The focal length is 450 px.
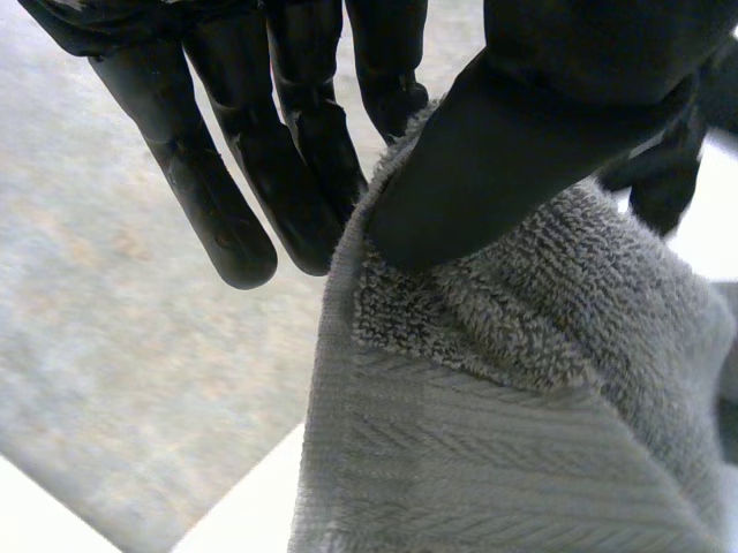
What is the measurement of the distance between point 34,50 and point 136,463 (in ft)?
2.05

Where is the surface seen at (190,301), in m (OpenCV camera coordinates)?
(-0.284, 0.033, 0.715)

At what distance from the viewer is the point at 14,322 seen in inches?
25.14

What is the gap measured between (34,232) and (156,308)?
19.6 cm

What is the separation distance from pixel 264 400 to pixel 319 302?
18.9 cm

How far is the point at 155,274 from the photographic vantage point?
0.70 meters

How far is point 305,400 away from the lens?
78.2 cm

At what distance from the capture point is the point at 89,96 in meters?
0.66

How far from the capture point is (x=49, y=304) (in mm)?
651

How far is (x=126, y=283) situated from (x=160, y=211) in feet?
0.40

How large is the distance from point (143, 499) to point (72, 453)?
0.13 metres

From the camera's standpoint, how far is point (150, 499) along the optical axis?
2.317 ft

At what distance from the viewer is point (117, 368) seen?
684mm

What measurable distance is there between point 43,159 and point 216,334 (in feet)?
1.16

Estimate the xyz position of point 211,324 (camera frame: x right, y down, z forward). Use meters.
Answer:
(-0.255, 0.071, 0.726)

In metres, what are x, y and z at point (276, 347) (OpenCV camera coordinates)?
(-0.158, 0.113, 0.762)

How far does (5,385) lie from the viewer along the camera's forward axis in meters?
0.64

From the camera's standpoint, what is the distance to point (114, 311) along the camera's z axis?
26.77 inches
